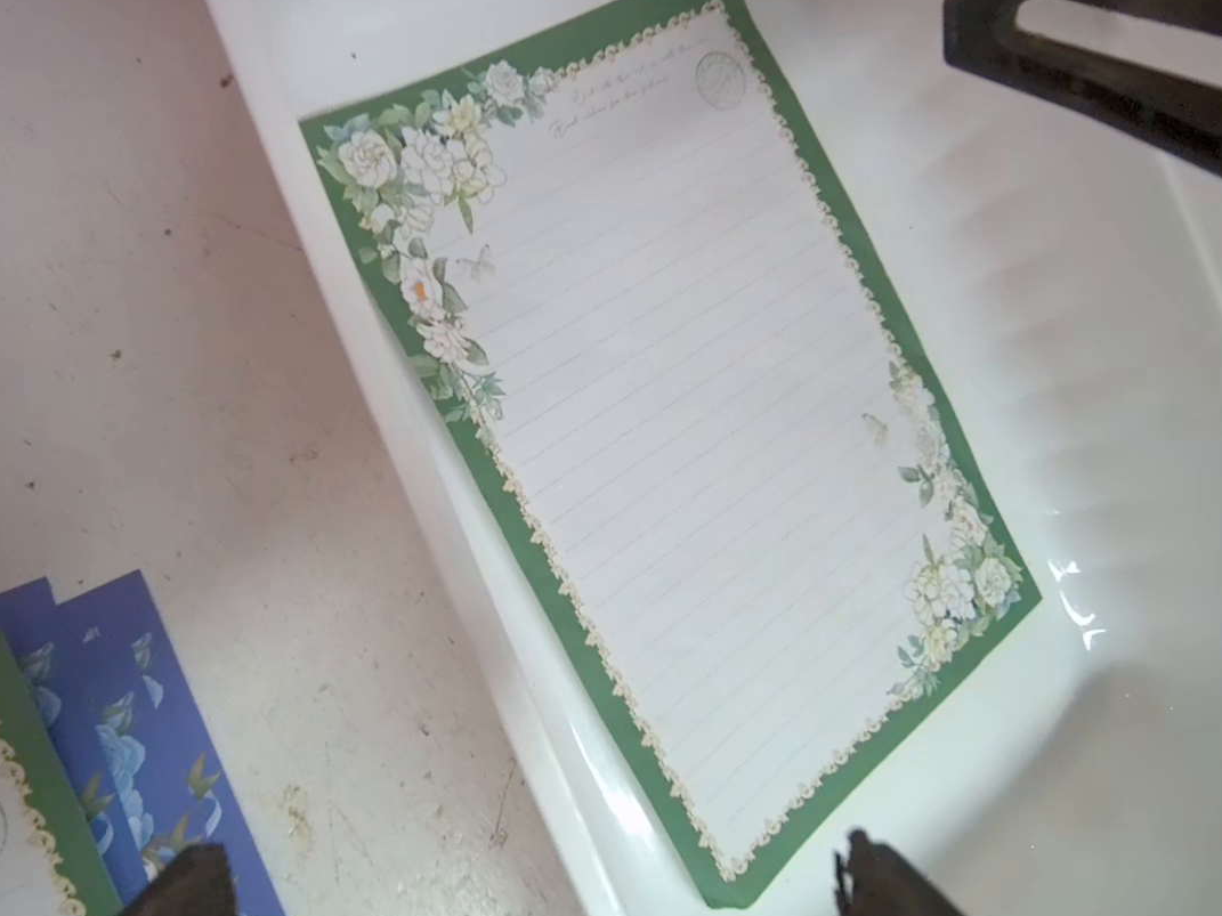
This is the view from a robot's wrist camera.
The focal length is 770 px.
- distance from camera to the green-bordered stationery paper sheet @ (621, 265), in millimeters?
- Around 246 mm.
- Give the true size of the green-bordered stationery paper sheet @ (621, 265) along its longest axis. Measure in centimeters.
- Around 24.8 cm.
